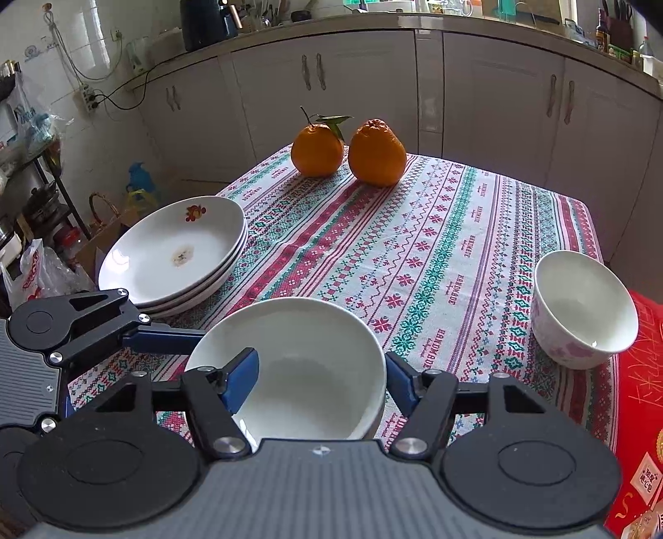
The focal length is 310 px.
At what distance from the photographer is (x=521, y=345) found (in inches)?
8.63

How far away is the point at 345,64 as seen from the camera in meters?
0.852

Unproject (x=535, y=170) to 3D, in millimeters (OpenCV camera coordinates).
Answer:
(705, -377, 781)

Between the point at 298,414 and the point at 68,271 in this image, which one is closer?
the point at 298,414

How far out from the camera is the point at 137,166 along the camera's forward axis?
1402 mm

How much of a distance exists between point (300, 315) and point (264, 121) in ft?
4.096

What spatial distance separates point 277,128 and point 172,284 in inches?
42.73

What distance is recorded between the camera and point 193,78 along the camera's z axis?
1.120 m

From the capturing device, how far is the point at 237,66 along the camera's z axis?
1006 mm

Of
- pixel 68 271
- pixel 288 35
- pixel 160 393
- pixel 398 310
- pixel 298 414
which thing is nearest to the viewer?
pixel 160 393

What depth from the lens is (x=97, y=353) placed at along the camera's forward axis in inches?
5.11

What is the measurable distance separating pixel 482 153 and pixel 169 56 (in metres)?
1.546

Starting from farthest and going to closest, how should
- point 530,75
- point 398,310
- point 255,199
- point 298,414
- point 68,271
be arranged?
point 68,271 → point 530,75 → point 255,199 → point 398,310 → point 298,414

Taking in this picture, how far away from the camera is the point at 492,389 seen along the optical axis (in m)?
0.079

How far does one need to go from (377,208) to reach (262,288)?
0.180 meters

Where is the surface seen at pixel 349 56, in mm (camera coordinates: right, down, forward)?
(97, -761, 822)

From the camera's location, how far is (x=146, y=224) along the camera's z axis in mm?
351

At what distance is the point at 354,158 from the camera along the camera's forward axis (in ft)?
1.281

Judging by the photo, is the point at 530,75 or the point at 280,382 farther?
the point at 530,75

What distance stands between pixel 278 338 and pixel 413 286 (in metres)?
0.159

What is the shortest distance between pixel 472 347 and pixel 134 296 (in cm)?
33.5

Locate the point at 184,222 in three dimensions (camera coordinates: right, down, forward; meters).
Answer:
(-0.177, -0.080, 0.367)

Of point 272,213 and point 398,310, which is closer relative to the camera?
point 398,310
